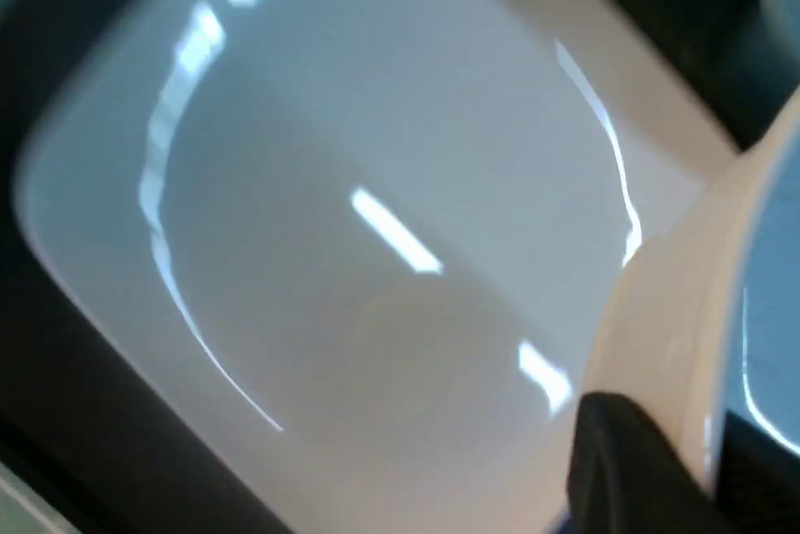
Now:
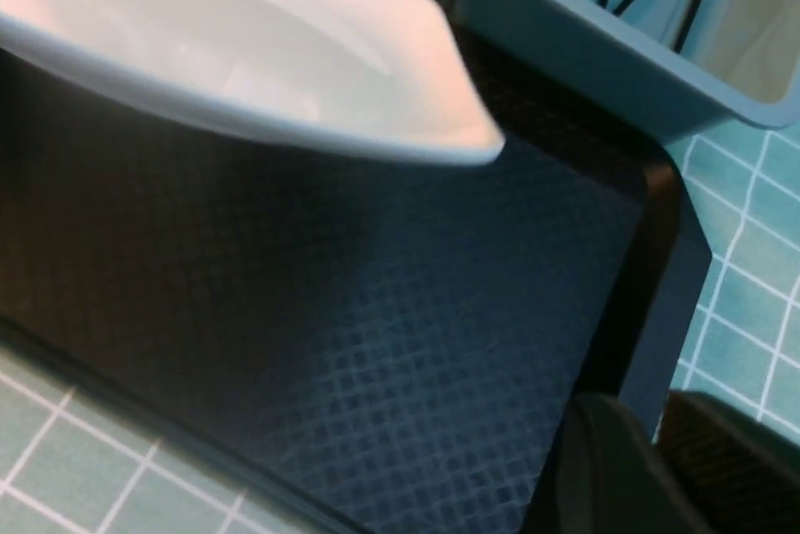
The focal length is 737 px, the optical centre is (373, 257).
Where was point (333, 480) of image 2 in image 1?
out of view
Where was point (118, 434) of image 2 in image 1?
out of view
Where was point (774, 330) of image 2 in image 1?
out of view
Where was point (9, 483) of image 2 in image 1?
out of view
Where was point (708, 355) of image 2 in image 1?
out of view
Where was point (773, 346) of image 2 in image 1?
out of view
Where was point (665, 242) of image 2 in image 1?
out of view
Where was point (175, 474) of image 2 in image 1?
out of view
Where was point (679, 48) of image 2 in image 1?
out of view
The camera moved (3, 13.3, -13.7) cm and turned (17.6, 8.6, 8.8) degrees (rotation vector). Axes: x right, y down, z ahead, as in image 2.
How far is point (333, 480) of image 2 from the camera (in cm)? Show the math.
Same point in image 1: out of view, so can't triangulate
Estimated depth ≈ 35.9 cm
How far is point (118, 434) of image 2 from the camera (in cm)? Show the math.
Same point in image 1: out of view, so can't triangulate
Estimated depth ≈ 34.9 cm
